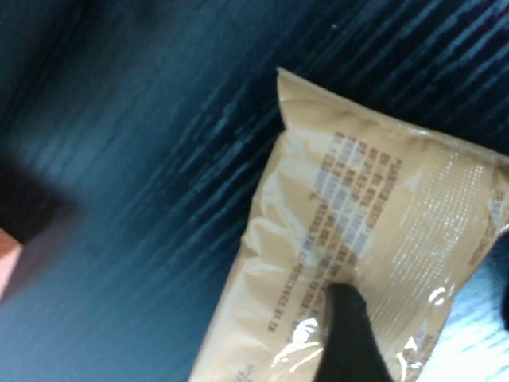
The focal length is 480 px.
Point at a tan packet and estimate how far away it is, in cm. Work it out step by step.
Position in the image: (357, 223)
Edges: (246, 228), (458, 289)
Apparent size = √((458 − 246)² + (289 − 228)²) = 221 px
True size ≈ 5.1 cm
Depth = focal length × true size / apparent size = 480 × 5.1 / 221 = 11.1 cm
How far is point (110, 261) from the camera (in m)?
0.147
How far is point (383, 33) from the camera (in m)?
0.108
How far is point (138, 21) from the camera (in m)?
0.120
